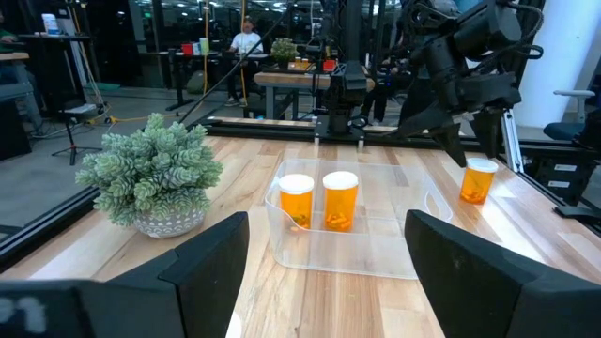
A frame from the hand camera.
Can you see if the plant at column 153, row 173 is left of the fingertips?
Yes.
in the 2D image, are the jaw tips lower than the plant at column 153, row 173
Yes.
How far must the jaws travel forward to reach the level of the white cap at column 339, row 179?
284 mm.
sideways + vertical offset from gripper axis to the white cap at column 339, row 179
Right: 38 mm / down: 93 mm.
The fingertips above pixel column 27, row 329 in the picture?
Yes.
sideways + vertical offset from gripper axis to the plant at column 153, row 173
Left: 178 mm / down: 61 mm.
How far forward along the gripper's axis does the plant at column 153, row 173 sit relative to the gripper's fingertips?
220 mm.
